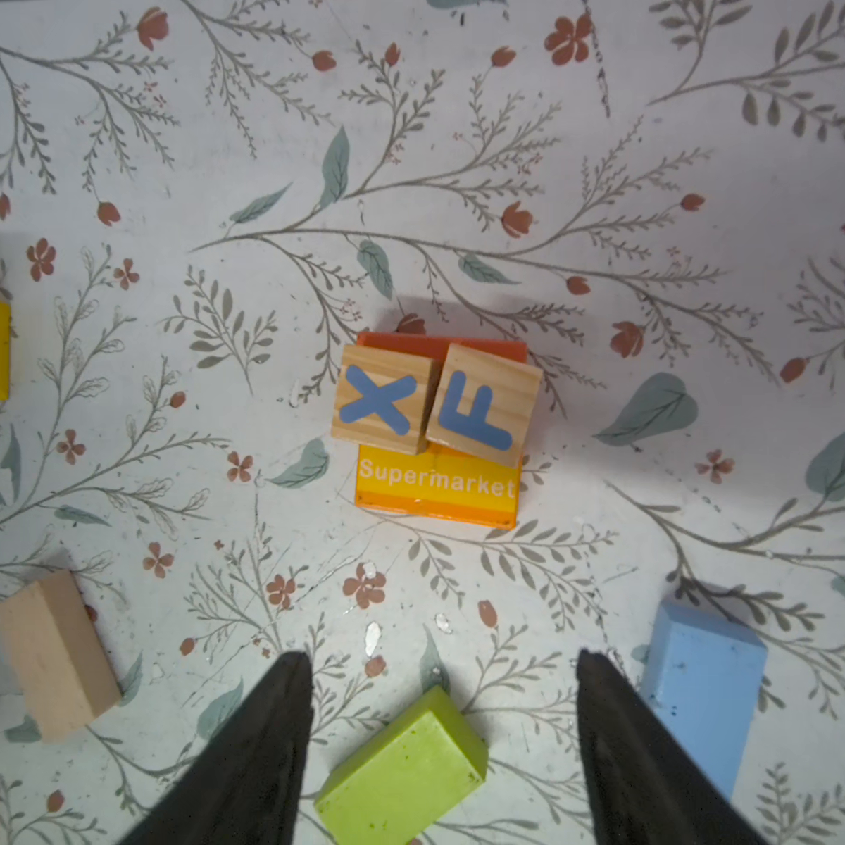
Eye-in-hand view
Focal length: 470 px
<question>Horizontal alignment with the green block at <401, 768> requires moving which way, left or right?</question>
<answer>left</answer>
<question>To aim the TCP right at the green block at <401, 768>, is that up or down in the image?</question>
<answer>down</answer>
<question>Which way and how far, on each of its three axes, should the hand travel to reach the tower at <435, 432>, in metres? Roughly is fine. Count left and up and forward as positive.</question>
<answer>0.00, 0.02, 0.07</answer>
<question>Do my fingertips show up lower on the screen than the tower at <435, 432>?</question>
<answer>yes</answer>
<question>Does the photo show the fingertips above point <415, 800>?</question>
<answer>yes</answer>
